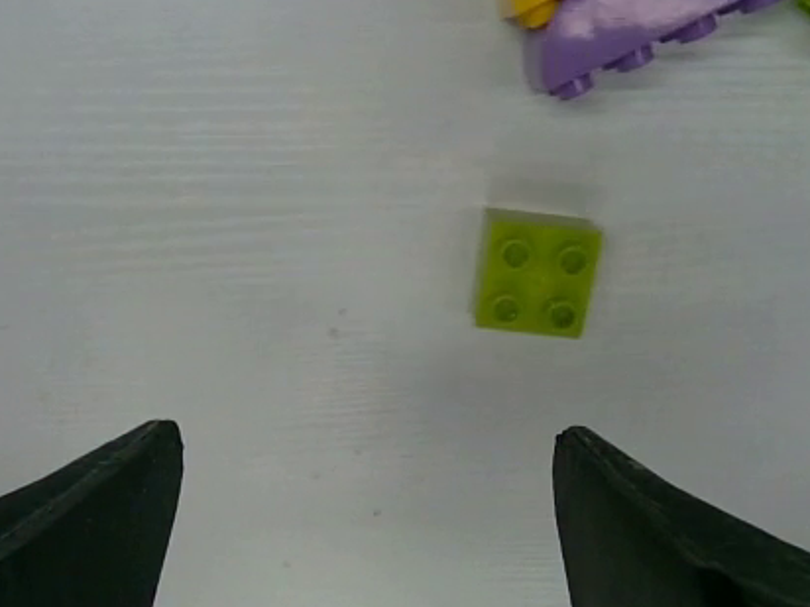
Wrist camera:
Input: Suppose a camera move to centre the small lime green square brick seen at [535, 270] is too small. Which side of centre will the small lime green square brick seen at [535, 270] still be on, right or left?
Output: right
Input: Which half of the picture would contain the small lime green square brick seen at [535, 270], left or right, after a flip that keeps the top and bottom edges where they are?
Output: left
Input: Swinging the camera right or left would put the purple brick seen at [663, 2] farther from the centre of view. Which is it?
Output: left
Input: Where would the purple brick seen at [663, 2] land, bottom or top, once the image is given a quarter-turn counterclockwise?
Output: top
